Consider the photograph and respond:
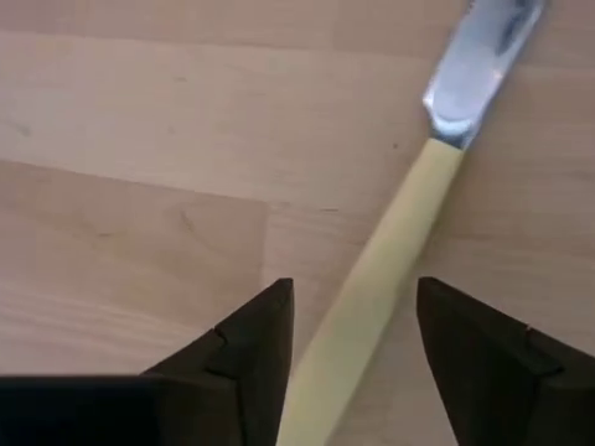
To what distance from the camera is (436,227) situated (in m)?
0.11

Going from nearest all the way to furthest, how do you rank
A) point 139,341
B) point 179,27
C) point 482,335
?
point 482,335 < point 179,27 < point 139,341

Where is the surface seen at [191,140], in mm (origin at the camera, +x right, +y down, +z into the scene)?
(-34, -27, 133)

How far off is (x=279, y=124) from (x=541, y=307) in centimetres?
9.0

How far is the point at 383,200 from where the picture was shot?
0.12 meters

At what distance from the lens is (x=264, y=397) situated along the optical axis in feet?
0.24

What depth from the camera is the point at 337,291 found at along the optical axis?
123mm

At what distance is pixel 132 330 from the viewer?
5.99 inches

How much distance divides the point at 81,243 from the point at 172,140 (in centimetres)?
5.7

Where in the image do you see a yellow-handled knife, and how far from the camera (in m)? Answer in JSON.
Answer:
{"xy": [378, 265], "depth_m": 0.113}

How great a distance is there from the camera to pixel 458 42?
101 mm

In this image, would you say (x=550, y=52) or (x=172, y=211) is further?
(x=172, y=211)

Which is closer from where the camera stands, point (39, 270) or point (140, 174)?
point (140, 174)

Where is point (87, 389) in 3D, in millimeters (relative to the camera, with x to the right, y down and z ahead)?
(-18, 15, 35)

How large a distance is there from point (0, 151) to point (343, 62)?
139mm

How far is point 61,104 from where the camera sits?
148mm

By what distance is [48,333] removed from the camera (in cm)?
16.7

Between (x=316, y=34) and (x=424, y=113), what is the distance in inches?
1.51
